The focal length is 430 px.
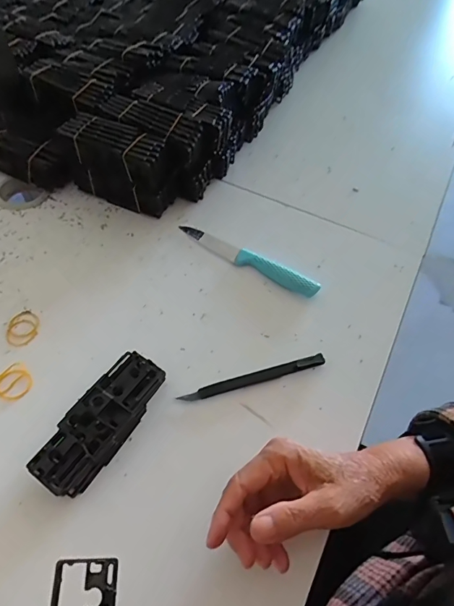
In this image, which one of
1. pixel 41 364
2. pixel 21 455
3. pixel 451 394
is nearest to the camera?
pixel 21 455

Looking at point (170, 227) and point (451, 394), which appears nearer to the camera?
point (170, 227)

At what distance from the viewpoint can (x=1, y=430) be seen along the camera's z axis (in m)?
0.376

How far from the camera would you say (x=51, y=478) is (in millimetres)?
324

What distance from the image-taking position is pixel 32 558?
1.058 feet

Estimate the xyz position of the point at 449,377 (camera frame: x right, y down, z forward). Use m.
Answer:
(0.734, 0.245, 1.406)

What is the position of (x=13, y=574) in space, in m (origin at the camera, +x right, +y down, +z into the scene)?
(-0.158, 0.200, 0.314)

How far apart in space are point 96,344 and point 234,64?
0.426m

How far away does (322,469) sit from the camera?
29.9 cm

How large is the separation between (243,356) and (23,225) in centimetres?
31.9

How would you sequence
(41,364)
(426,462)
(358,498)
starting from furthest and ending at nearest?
1. (41,364)
2. (426,462)
3. (358,498)

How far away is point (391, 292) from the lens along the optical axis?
0.572 metres

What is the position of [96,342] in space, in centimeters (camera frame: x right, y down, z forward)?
(-13.3, 4.0, 43.3)

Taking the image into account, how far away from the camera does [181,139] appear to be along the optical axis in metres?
0.497

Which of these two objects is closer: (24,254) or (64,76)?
(24,254)

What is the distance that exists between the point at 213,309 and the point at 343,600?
30.0 centimetres

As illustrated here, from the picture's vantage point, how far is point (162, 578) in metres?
0.340

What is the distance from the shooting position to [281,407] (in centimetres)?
40.2

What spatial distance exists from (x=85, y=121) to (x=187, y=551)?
46.0 centimetres

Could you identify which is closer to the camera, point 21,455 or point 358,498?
point 358,498

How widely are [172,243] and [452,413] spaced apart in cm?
34.1

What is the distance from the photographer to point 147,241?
51.6 cm

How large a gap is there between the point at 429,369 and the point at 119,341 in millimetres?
1260
